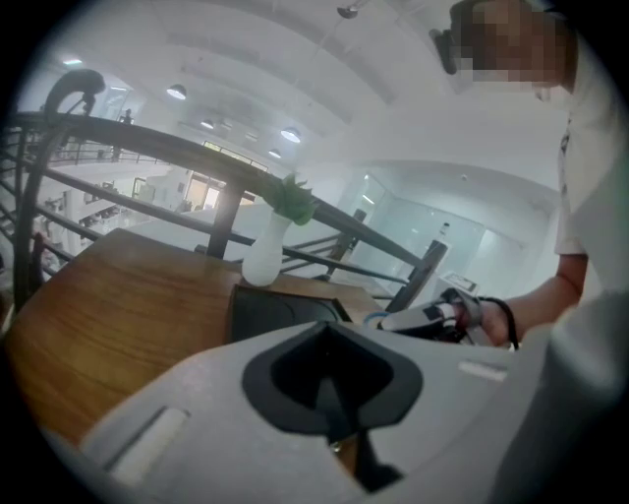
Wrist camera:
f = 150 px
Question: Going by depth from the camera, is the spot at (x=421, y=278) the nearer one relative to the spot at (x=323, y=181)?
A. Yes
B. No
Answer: A. Yes

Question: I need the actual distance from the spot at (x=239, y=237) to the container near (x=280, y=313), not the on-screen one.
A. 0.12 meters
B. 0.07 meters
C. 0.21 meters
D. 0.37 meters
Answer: D. 0.37 meters

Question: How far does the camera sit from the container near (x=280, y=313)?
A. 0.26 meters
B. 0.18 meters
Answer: A. 0.26 meters

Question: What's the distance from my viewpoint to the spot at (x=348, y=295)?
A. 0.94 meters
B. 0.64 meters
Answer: B. 0.64 meters

